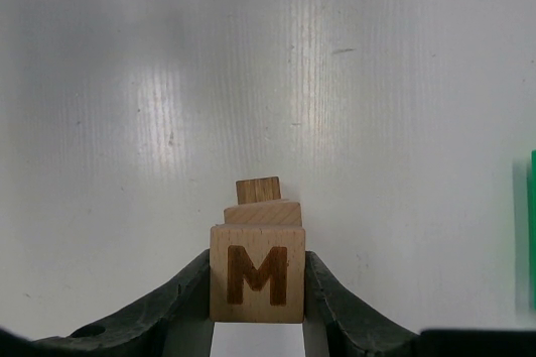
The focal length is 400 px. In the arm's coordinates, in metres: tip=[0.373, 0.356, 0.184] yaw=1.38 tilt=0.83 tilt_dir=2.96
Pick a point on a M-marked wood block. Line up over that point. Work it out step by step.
M-marked wood block: at (256, 259)
Spot straight below the gripper: (260, 258)
Gap right in the image ≈ 0.000 m
Gap up in the image ≈ 0.004 m
Image right, in the arm's axes = (cos(yaw), sin(yaw)) = (cos(1.38), sin(1.38)) = (0.190, 0.982)
Image up, in the arm's axes = (-sin(yaw), cos(yaw)) = (-0.982, 0.190)
Move = gap right × image right + gap up × image up = 0.000 × (0.190, 0.982) + 0.004 × (-0.982, 0.190) = (-0.004, 0.001) m
Target = tip + move = (0.373, 0.356) + (-0.004, 0.001) = (0.369, 0.357) m
Distance to move = √((-0.004)² + 0.001²) = 0.004 m
Lined up before moving (within 0.02 m)? 0.004 < 0.02, so yes
